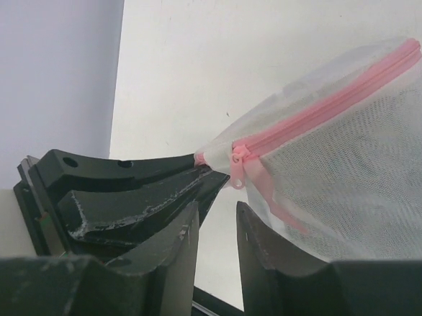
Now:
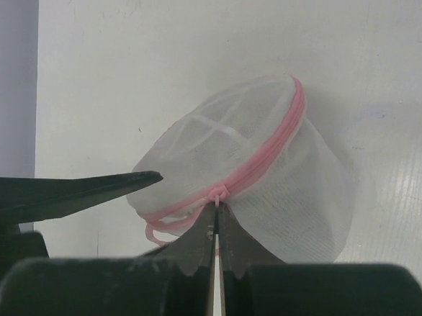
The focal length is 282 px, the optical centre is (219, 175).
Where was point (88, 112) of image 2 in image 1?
[171, 97]
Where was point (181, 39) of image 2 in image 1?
[282, 17]
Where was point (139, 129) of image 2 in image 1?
[227, 114]
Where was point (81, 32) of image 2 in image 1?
[168, 18]
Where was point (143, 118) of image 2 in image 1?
[233, 102]
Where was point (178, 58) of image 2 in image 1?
[278, 38]
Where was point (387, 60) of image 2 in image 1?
out of view
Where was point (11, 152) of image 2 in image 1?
[87, 138]
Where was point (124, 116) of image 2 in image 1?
[211, 101]
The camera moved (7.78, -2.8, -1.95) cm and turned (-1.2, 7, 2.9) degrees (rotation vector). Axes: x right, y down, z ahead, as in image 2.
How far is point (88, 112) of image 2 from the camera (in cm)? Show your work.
Same point in image 1: (171, 97)
Lens distortion: small
Corrected for the turn = (171, 97) rotated by (1.2, -7, -2.9) degrees = (130, 92)
Disparity in x = 130 - 88 = 42 px
Pixels from centre = 130 - 219 = -89 px
Depth = (focal length · move right - pixels from centre · move ahead) / disparity = (282 · 7.78 - (-89) · (-1.95)) / 42 = (2193.96 - 173.55) / 42 = 2020.41 / 42 = 48.1 cm
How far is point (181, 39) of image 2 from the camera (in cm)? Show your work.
Same point in image 1: (282, 17)
Lens distortion: small
Corrected for the turn = (282, 17) rotated by (1.2, -7, -2.9) degrees = (239, 10)
Disparity in x = 239 - 181 = 58 px
Pixels from centre = 239 - 219 = 20 px
Depth = (focal length · move right - pixels from centre · move ahead) / disparity = (282 · 7.78 - 20 · (-1.95)) / 58 = (2193.96 - (-39)) / 58 = 2232.96 / 58 = 38.5 cm
